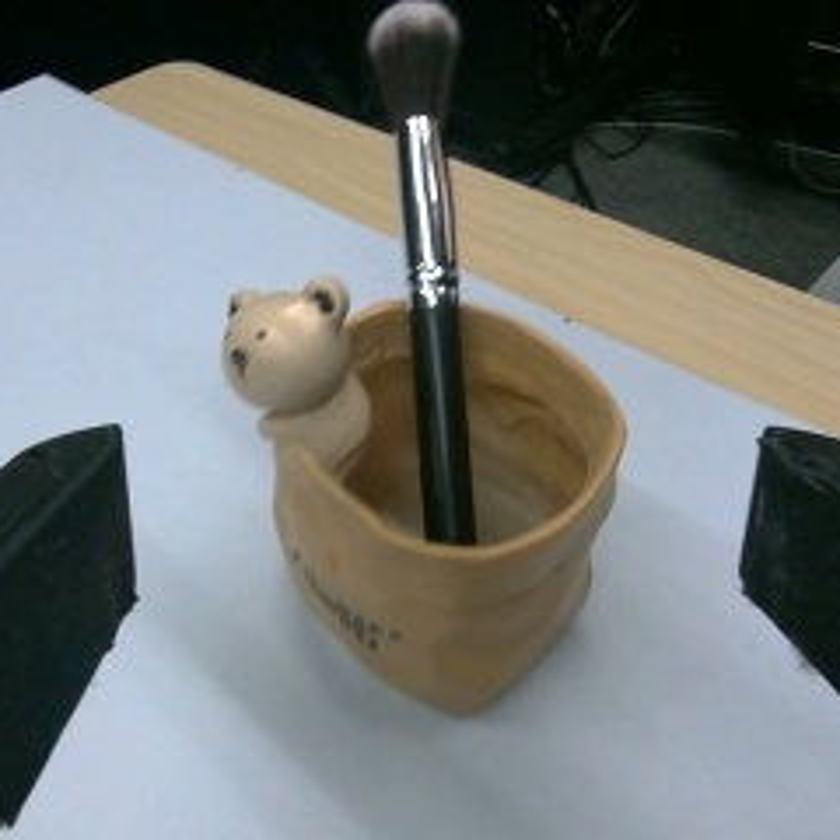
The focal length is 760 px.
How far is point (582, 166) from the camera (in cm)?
165.8
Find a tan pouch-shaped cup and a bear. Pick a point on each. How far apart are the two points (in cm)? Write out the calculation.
Tan pouch-shaped cup: pixel (449, 614), depth ≈ 15.5 cm
Bear: pixel (285, 348), depth ≈ 14.8 cm
Offset in the image plane ≈ 6.3 cm
Depth offset = 15.5 - 14.8 = 0.7 cm
Distance = √(offset in the image plane² + depth offset²) = √(6.3² + 0.7²) = 6.3 cm
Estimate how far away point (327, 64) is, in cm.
145.0
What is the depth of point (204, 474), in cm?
25.6
